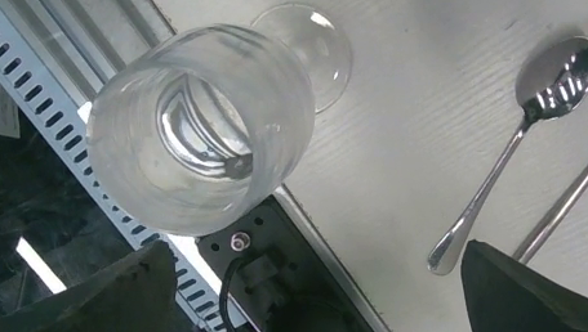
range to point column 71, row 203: 0.419m
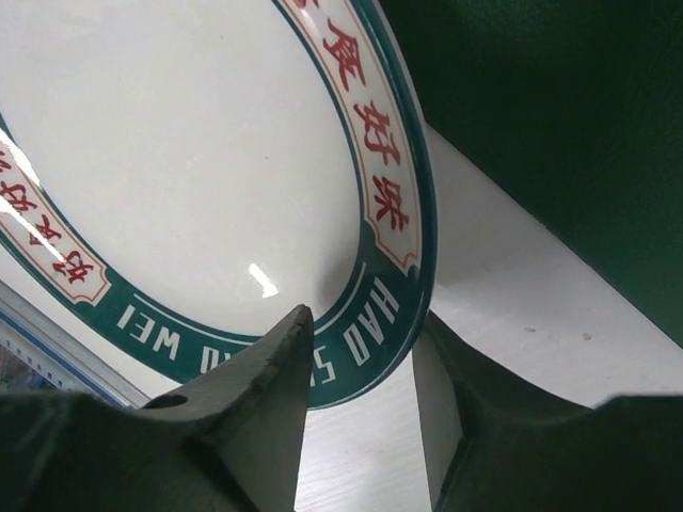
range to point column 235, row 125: 0.137m
